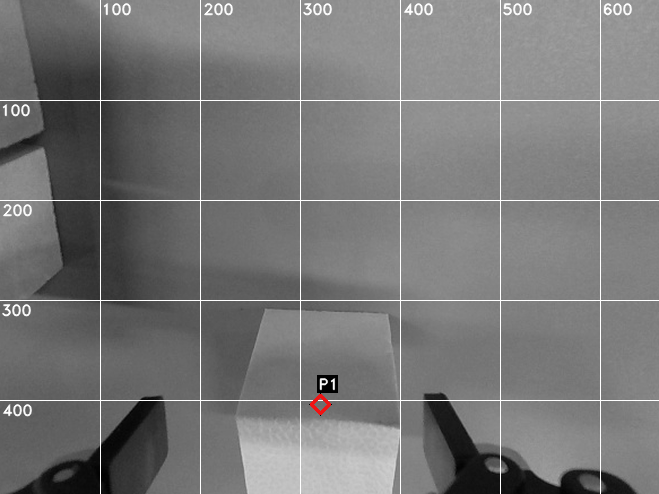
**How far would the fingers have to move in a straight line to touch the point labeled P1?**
Around 1.3 cm.

